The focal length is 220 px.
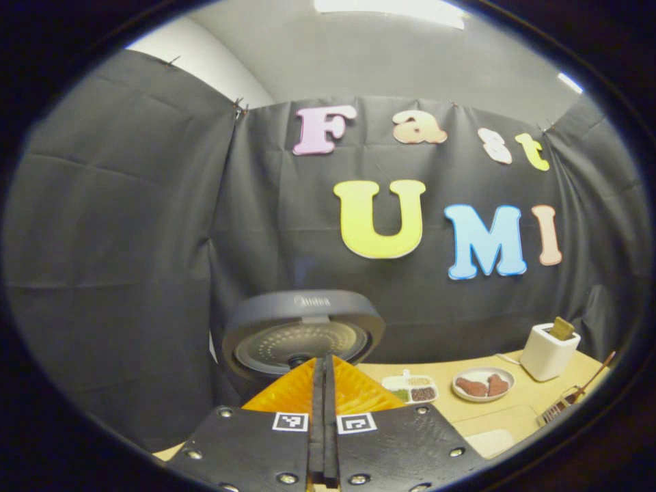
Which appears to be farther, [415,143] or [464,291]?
[415,143]

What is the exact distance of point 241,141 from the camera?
94.6cm

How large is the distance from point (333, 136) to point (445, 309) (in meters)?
0.95

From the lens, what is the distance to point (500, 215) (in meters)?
0.68

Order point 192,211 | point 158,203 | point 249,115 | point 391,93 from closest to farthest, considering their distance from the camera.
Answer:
point 158,203 < point 192,211 < point 249,115 < point 391,93

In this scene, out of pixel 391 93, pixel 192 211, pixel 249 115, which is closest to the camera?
pixel 192 211

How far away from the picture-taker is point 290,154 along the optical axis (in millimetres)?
898

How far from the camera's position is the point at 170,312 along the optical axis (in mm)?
617

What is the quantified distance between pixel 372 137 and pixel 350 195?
1.197ft

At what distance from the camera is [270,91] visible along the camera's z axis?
2227 millimetres

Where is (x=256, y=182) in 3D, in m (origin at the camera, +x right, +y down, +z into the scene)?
(-0.314, -0.317, 0.889)

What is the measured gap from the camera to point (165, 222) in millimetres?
642

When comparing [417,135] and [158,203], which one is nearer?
[158,203]

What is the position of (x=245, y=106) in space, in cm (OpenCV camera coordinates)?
(-54.2, -105.4, 108.8)

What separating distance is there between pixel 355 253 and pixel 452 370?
59.5 cm

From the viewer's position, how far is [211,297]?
0.81 meters

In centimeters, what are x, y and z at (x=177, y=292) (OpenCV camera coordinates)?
(-56.7, 19.9, 66.3)

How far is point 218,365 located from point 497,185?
5.170ft

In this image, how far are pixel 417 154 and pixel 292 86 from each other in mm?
2502

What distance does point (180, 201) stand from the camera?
2.329 ft

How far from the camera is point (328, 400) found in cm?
8.2

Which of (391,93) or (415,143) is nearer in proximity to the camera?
(415,143)

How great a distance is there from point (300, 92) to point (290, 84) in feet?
0.72
